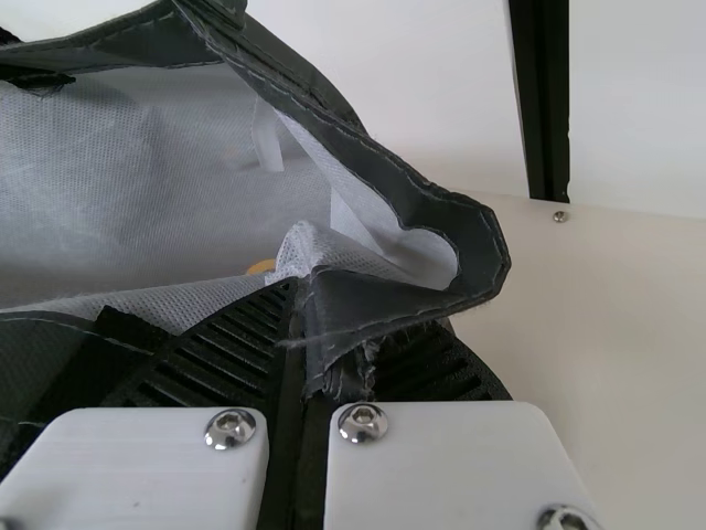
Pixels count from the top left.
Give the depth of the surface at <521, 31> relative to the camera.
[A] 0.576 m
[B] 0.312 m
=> [B] 0.312 m
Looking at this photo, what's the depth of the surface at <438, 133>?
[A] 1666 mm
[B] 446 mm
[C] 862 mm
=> [B] 446 mm
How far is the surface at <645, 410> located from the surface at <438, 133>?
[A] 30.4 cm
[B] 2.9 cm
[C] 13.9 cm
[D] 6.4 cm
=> [A] 30.4 cm
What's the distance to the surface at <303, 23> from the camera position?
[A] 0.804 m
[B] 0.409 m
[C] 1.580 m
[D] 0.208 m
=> [B] 0.409 m
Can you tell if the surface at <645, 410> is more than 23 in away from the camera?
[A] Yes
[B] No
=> [B] No
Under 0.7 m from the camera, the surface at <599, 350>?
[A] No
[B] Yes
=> [B] Yes
